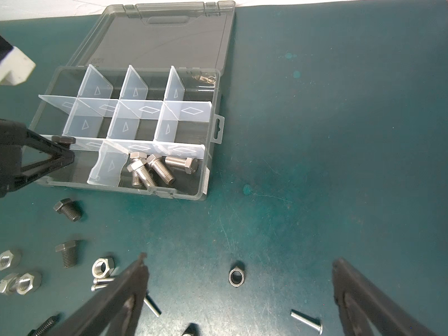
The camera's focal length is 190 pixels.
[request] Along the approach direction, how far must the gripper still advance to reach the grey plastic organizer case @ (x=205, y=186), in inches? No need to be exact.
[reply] Around 7 inches
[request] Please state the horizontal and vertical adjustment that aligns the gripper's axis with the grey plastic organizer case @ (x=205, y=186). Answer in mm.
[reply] 45 millimetres left, 66 millimetres down
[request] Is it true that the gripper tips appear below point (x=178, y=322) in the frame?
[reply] No
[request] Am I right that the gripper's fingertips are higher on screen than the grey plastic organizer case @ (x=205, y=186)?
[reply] No
